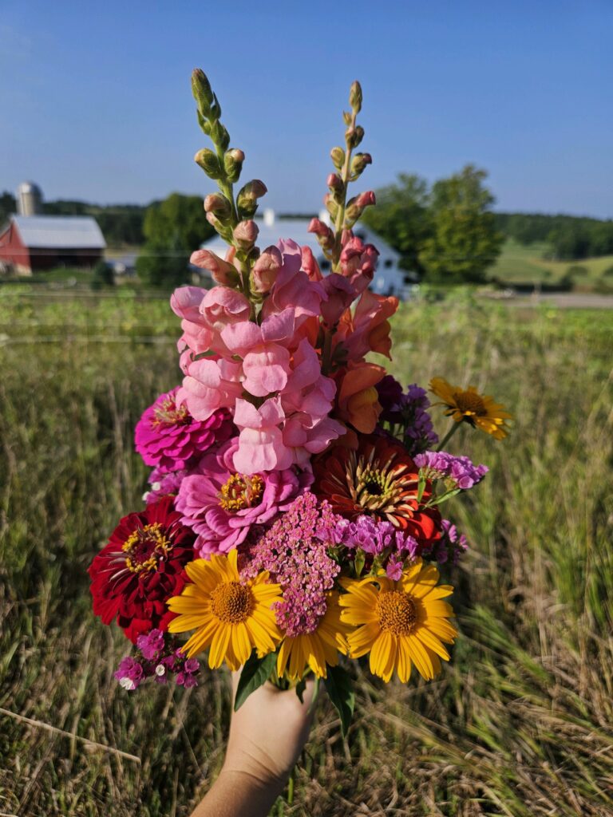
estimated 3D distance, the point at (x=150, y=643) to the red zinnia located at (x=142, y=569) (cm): 4.1
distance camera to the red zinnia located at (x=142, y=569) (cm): 35.5
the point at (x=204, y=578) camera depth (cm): 34.5
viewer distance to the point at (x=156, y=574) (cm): 35.1
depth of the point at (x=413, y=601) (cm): 34.4
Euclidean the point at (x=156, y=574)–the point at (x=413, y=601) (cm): 14.3
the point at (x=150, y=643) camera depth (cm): 35.1
